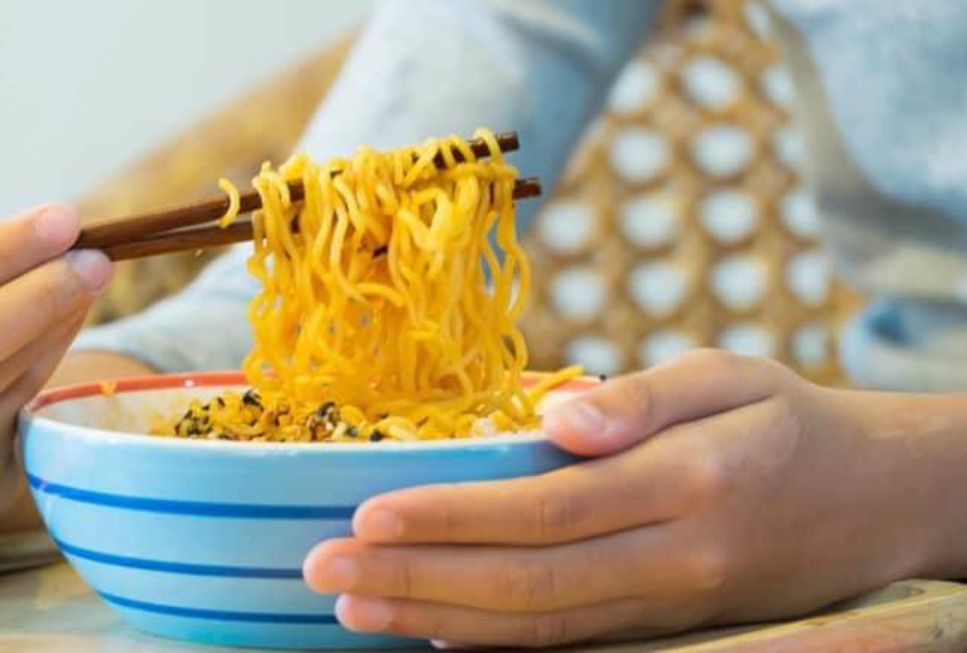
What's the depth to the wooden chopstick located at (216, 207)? 687 mm
